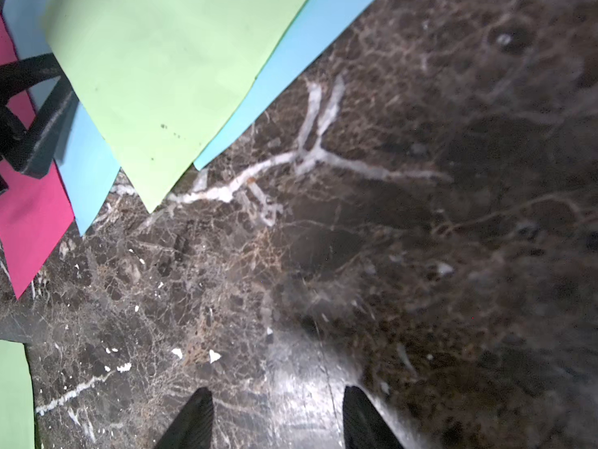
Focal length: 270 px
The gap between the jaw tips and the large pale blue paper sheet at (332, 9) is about one hundred twenty-nine millimetres.
